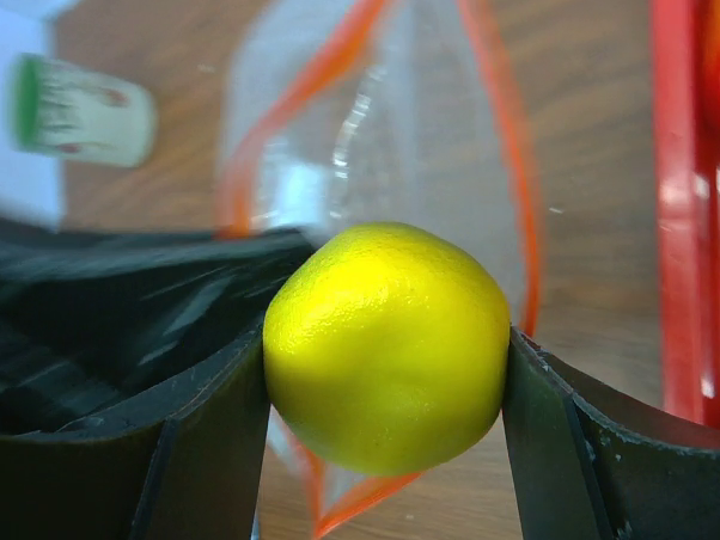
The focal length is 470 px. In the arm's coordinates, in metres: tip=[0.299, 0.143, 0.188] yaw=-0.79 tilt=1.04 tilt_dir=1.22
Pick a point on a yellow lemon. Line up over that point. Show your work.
Yellow lemon: at (385, 344)
Spot straight below the gripper: (556, 313)
Gap right in the picture ≈ 0.021 m (measured in the arm's xy plane; from this camera angle, the point appears left of the landing spot)
Gap up in the picture ≈ 0.002 m
Picture right, in the arm's axes = (cos(yaw), sin(yaw)) = (cos(-0.79), sin(-0.79)) = (0.704, -0.710)
Picture up, in the arm's axes = (-sin(yaw), cos(yaw)) = (0.710, 0.704)
Move = gap right · picture right + gap up · picture up = 0.021 · (0.704, -0.710) + 0.002 · (0.710, 0.704) = (0.016, -0.014) m
Goal = tip + move = (0.299, 0.143) + (0.016, -0.014) = (0.315, 0.129) m
Distance to move = √(0.016² + (-0.014)²) = 0.021 m
Already lined up (within 0.02 m)? 0.021 ≥ 0.02, so no
